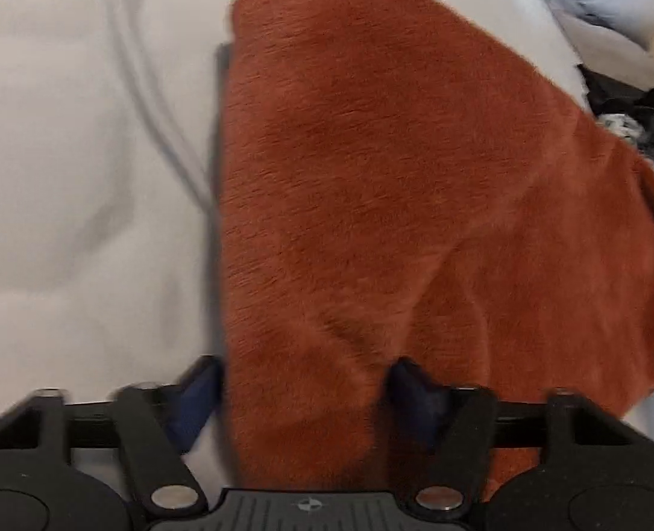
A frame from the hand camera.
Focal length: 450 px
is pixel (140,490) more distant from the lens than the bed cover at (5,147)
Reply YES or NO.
NO
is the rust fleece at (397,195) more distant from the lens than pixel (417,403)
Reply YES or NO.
YES
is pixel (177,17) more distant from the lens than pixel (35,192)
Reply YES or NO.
YES
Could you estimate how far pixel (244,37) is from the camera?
The depth is 0.150 meters.
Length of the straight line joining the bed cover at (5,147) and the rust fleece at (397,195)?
Roughly 0.152 meters in a straight line.
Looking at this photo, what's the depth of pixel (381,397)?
Approximately 0.131 meters.
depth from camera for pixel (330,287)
0.135 meters.
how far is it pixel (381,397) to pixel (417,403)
0.025 meters
